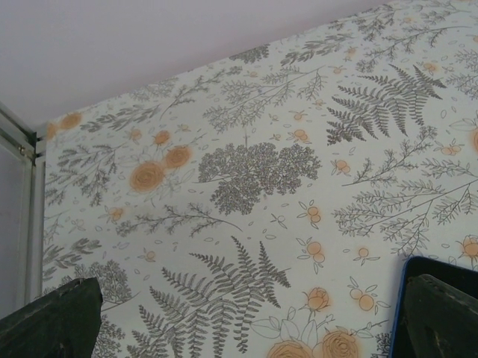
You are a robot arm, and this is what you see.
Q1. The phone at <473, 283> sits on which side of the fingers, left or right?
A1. Right.

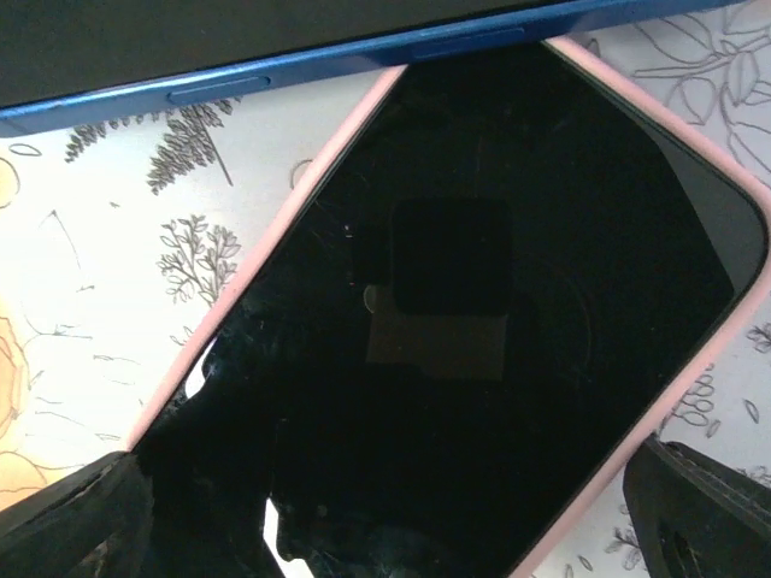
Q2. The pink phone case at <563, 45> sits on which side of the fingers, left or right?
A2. Right.

